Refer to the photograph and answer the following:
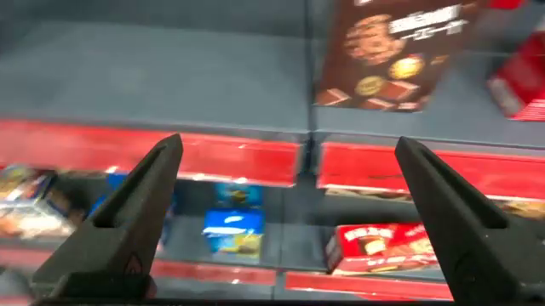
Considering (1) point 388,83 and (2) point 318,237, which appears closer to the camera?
(1) point 388,83

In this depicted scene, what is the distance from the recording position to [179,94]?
238 mm

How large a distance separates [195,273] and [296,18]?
1.505 ft

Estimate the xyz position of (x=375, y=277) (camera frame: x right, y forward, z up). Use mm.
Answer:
(191, 508, -229)

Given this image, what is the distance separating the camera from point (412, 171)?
0.110 meters

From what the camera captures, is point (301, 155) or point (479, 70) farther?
point (479, 70)

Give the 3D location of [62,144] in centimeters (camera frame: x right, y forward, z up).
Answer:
(-16.2, 21.7, 0.7)

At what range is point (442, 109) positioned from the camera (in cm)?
23.7

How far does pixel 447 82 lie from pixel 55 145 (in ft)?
1.116

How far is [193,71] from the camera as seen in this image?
0.255 metres

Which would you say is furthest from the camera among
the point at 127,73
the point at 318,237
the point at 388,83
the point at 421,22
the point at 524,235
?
the point at 318,237

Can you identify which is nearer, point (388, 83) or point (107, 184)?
point (388, 83)

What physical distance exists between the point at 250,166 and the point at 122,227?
0.149 m

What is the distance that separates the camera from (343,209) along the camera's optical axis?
58.7 cm

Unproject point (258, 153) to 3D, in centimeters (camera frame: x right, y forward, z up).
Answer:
(-1.0, 21.8, -0.1)

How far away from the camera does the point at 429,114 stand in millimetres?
233

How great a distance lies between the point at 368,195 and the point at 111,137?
0.517 metres

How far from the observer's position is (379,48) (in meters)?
0.187

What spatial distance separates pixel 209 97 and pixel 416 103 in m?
0.169

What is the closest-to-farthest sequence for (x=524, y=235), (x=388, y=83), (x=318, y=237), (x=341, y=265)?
(x=524, y=235)
(x=388, y=83)
(x=341, y=265)
(x=318, y=237)

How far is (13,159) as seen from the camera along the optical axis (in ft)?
0.734

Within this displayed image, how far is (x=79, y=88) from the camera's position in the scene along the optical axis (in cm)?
23.9

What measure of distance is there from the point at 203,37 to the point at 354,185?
209 millimetres
